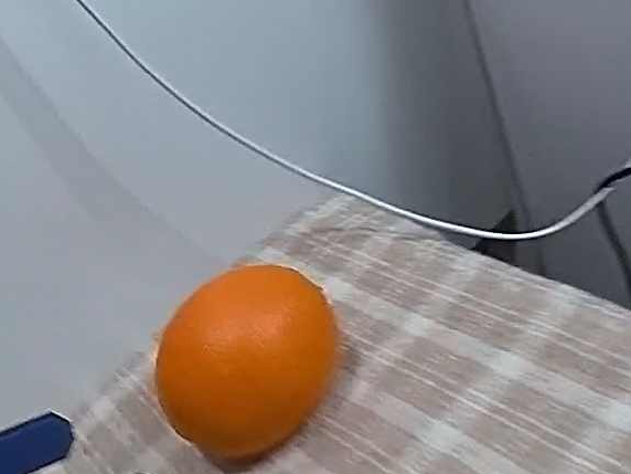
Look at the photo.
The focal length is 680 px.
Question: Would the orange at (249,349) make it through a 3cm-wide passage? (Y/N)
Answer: N

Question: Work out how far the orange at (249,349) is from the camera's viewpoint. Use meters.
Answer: 0.226m

